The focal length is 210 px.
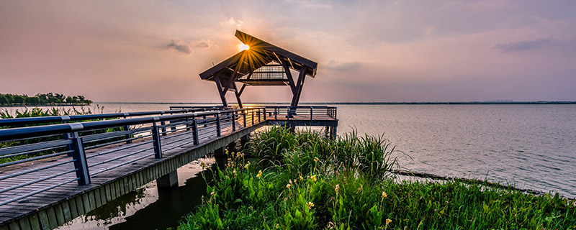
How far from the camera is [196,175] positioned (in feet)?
26.7

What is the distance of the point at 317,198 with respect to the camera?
12.8 feet

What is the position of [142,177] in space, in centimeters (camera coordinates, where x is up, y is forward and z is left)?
(-135, 452, 316)

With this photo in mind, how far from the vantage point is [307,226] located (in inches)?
118

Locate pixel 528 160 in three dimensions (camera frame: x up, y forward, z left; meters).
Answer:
(-2.70, 12.32, -14.18)

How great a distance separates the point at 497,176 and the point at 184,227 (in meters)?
13.4

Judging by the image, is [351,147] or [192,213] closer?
[192,213]

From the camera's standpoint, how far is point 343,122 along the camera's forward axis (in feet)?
124

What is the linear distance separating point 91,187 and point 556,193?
9.01 meters

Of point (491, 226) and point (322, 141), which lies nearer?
point (491, 226)

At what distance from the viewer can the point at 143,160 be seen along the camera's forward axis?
198 inches

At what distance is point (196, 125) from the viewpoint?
21.9 ft

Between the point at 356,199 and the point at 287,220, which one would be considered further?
the point at 356,199

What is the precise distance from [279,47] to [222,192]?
11.7m

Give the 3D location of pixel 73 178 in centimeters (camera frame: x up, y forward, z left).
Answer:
(-114, 373, 384)

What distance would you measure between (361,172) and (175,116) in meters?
5.55

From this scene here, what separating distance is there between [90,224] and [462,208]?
8.14 meters

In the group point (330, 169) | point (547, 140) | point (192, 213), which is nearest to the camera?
point (192, 213)

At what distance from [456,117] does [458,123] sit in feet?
61.9

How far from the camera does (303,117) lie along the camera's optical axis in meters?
16.4

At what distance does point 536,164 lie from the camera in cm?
1144

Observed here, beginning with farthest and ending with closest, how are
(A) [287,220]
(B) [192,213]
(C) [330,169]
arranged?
1. (C) [330,169]
2. (B) [192,213]
3. (A) [287,220]

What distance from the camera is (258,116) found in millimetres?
14227
